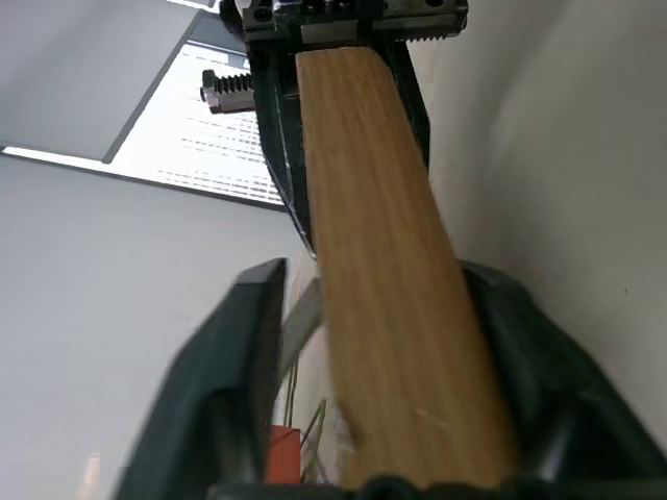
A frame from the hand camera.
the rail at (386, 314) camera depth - 8.0 cm
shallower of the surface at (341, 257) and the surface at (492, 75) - The surface at (341, 257)
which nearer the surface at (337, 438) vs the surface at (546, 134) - The surface at (337, 438)
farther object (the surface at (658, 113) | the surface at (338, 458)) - The surface at (658, 113)
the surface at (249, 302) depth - 8.0 cm
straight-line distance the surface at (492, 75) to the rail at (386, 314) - 13.7 cm
